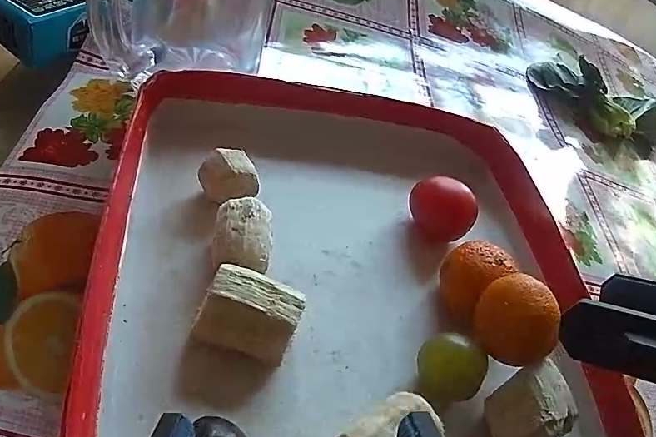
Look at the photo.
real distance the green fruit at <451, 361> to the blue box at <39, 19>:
30.2 cm
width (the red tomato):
3.3 cm
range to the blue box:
25.9 cm
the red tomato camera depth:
23.1 cm
